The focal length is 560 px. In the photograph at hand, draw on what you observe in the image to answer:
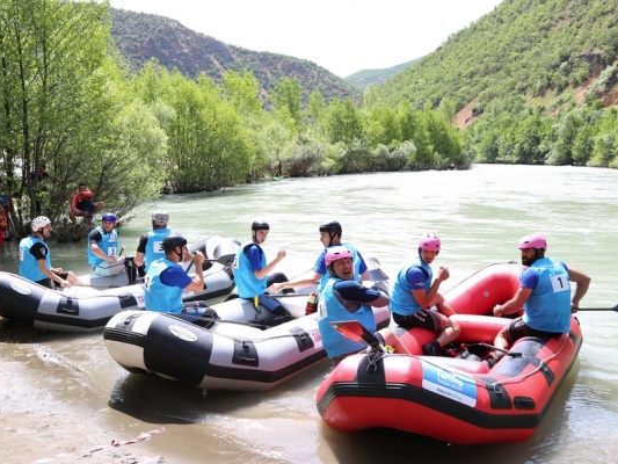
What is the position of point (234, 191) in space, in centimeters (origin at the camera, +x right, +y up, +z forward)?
(-408, 220, 3094)

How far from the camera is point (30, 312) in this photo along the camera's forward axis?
21.6 feet

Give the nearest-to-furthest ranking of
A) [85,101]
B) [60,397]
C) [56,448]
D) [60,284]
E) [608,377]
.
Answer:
[56,448]
[60,397]
[608,377]
[60,284]
[85,101]

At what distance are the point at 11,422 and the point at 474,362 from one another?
3.62 meters

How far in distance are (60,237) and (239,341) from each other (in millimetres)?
10231

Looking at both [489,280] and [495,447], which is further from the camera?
[489,280]

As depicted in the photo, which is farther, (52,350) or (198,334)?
(52,350)

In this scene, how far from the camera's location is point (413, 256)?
514 centimetres

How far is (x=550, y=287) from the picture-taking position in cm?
490

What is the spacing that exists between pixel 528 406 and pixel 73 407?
3535 millimetres

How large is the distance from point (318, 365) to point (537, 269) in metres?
2.36

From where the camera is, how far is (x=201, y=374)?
481cm

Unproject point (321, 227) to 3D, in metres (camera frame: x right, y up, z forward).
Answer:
(0.13, 0.04, 5.69)

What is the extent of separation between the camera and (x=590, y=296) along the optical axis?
28.9 feet

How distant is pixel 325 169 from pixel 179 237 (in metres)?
41.9

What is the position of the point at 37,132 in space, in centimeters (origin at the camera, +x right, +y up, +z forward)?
(-572, 209, 1192)

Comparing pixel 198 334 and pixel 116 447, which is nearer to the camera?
pixel 116 447

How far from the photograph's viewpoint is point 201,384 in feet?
16.1

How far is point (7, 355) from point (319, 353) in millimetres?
3194

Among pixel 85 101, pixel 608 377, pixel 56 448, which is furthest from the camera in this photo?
pixel 85 101

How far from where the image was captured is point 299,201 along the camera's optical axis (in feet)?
81.0

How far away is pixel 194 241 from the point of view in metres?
14.2

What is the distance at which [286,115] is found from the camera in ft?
175
